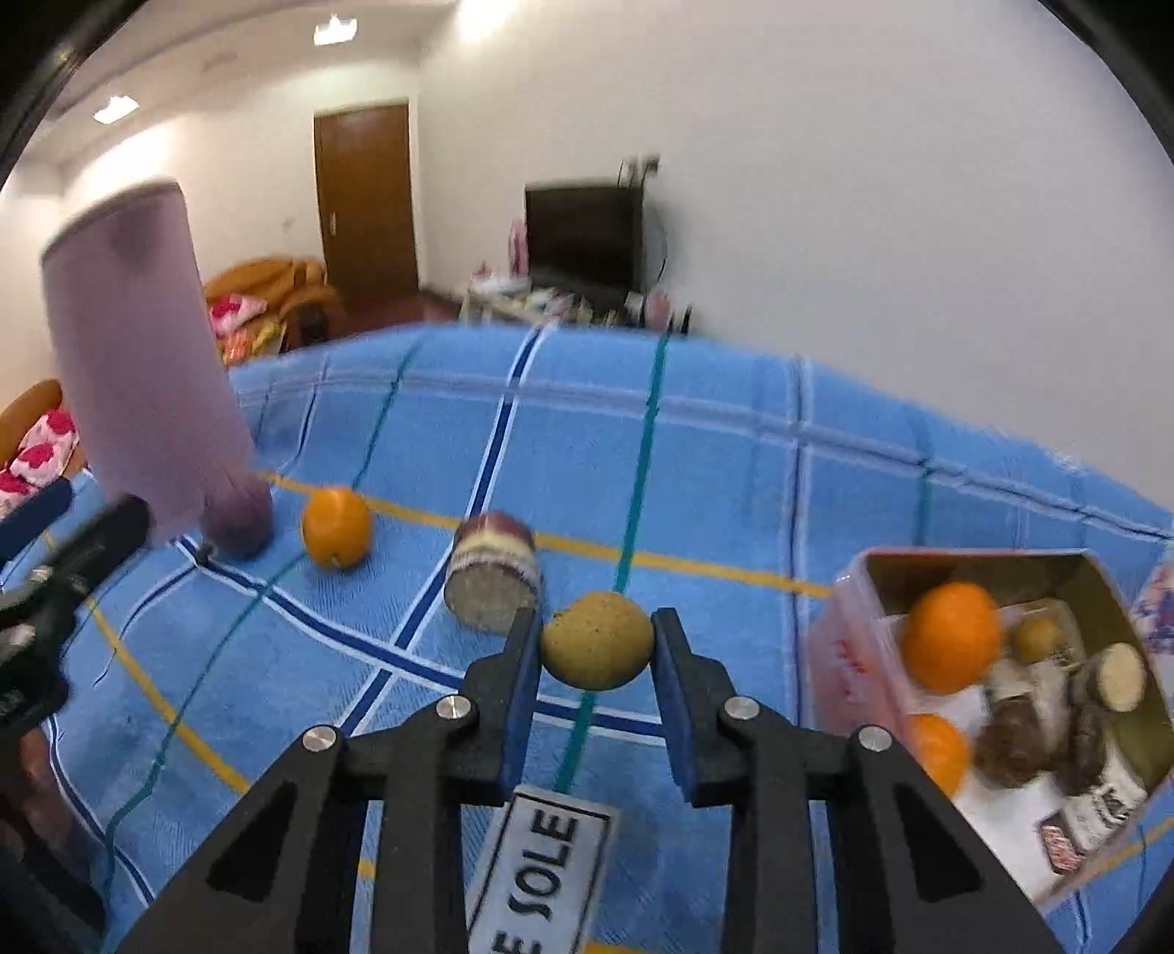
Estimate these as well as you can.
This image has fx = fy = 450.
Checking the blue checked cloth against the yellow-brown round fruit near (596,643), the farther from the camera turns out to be the blue checked cloth.
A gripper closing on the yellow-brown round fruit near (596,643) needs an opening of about 2.8 cm.
